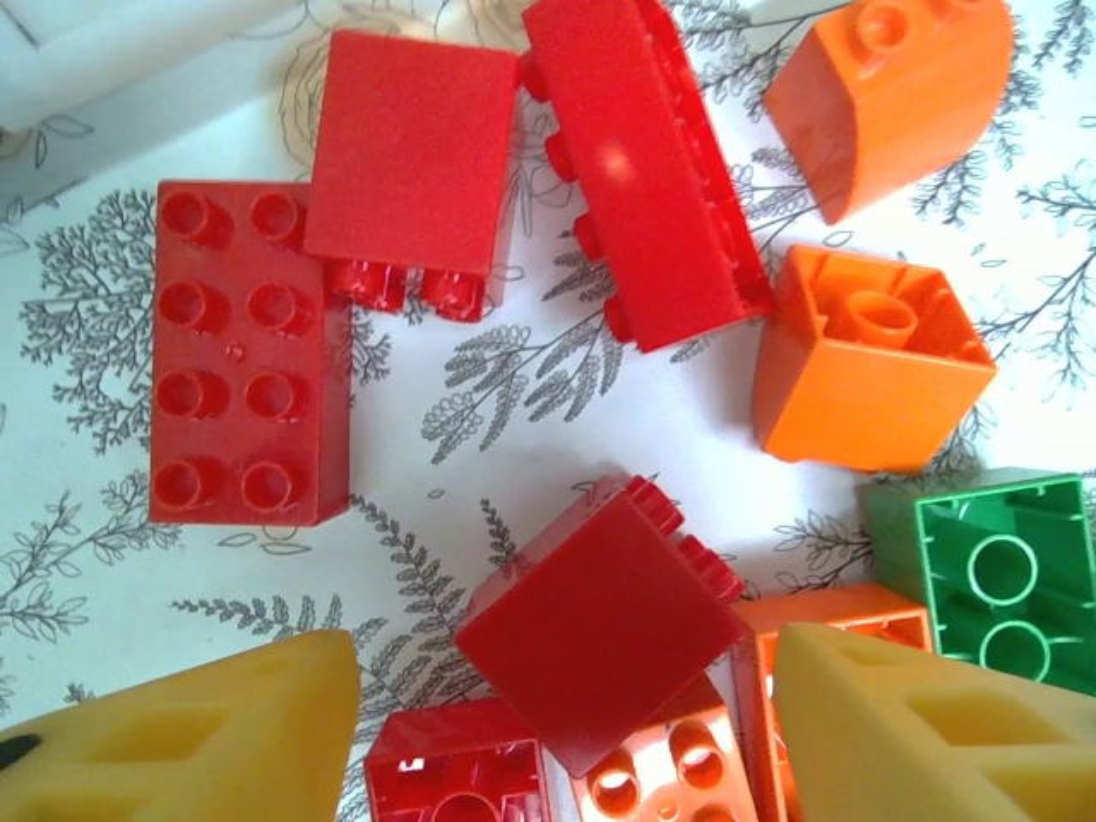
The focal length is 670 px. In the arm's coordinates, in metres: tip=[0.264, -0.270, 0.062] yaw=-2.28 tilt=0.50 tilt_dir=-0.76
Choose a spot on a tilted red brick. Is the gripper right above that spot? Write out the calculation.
Tilted red brick: pixel (600, 620)
Going straight down, the gripper lands at: (563, 628)
Error right in the picture ≈ 0.006 m
Error up in the picture ≈ 0.001 m
Picture right, in the arm's axes = (cos(yaw), sin(yaw)) = (cos(-2.28), sin(-2.28)) = (-0.651, -0.759)
Picture up, in the arm's axes = (-sin(yaw), cos(yaw)) = (0.759, -0.651)
Move = error right × picture right + error up × picture up = 0.006 × (-0.651, -0.759) + 0.001 × (0.759, -0.651) = (-0.003, -0.005) m
Goal = tip + move = (0.264, -0.270) + (-0.003, -0.005) = (0.261, -0.275) m
Length of the move = √((-0.003)² + (-0.005)²) = 0.006 m
Lined up (within 0.02 m)? 0.006 < 0.02, so yes
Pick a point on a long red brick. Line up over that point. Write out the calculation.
Long red brick: pixel (240, 351)
Going straight down, the gripper lands at: (563, 628)
Error right in the picture ≈ -0.057 m
Error up in the picture ≈ 0.047 m
Picture right, in the arm's axes = (cos(yaw), sin(yaw)) = (cos(-2.28), sin(-2.28)) = (-0.651, -0.759)
Picture up, in the arm's axes = (-sin(yaw), cos(yaw)) = (0.759, -0.651)
Move = error right × picture right + error up × picture up = -0.057 × (-0.651, -0.759) + 0.047 × (0.759, -0.651) = (0.073, 0.013) m
Goal = tip + move = (0.264, -0.270) + (0.073, 0.013) = (0.337, -0.257) m
Length of the move = √(0.073² + 0.013²) = 0.074 m
Already lined up (within 0.02 m)? 0.074 ≥ 0.02, so no
